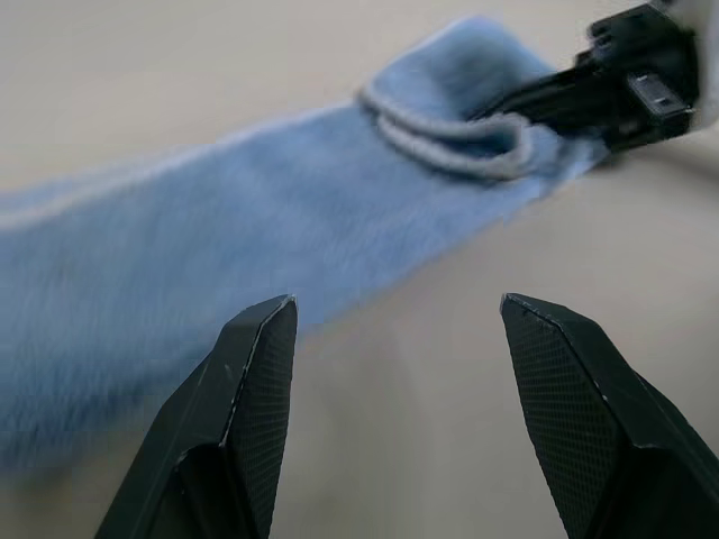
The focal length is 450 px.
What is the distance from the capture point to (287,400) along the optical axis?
0.088m

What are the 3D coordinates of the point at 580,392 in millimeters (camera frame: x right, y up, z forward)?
(34, -19, 69)

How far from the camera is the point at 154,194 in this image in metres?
0.169

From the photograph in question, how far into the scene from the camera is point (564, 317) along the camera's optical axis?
0.081m

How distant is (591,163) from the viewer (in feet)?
0.760

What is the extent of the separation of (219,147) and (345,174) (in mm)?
57

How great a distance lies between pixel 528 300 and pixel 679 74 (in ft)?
0.599

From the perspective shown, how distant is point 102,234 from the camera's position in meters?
0.153

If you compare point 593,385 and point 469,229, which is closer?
point 593,385

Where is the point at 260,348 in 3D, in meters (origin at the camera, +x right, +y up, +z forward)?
(-0.017, -0.013, 0.075)

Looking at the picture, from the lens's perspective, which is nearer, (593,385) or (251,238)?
(593,385)

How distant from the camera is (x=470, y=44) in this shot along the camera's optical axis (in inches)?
10.18

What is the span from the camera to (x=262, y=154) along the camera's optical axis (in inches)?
7.74

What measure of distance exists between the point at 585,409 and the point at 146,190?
164mm

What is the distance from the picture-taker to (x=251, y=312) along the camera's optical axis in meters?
0.089

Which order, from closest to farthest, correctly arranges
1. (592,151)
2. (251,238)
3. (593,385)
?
(593,385)
(251,238)
(592,151)

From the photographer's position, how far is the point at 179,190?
0.566ft

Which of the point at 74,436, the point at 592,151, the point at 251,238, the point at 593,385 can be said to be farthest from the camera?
the point at 592,151

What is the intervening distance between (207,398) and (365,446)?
0.201 feet

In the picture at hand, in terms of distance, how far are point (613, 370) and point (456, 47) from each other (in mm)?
243

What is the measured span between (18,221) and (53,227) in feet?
0.040

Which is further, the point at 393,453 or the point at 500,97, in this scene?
the point at 500,97

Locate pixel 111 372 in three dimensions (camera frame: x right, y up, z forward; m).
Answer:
(-0.067, -0.027, 0.119)
